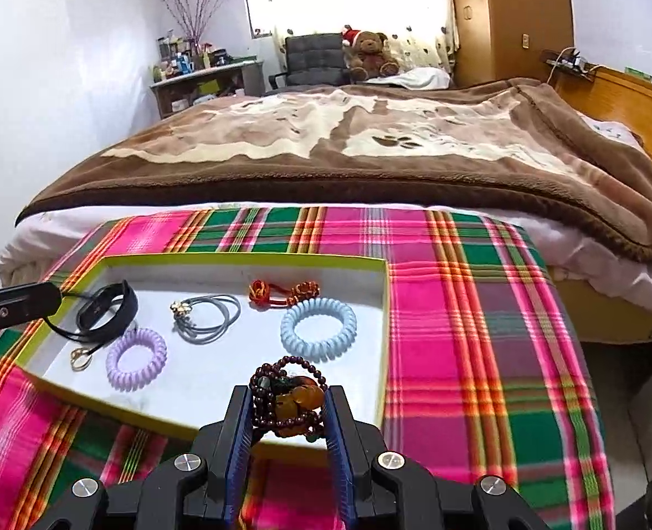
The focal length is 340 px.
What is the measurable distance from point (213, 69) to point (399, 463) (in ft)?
8.339

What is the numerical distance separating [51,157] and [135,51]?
1124 millimetres

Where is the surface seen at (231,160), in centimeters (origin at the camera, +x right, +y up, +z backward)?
(-20.7, 24.2, -73.0)

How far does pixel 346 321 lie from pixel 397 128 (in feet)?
2.910

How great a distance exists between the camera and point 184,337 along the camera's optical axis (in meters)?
0.241

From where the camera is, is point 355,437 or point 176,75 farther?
point 176,75

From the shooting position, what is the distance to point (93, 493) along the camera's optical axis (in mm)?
50

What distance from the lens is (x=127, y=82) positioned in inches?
69.36

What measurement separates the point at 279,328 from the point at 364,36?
249.8 cm

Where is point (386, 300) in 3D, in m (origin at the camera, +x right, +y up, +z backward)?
(0.040, -0.023, -0.223)

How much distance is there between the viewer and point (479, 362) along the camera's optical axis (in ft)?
0.690

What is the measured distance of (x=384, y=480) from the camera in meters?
0.069

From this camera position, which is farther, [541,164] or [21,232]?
[541,164]

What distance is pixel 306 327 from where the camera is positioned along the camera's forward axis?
244 mm

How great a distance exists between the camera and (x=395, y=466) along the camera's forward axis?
0.072 meters

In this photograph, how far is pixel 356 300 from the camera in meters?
0.264

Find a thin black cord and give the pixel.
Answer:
[66,332]

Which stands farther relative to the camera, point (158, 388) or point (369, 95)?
point (369, 95)
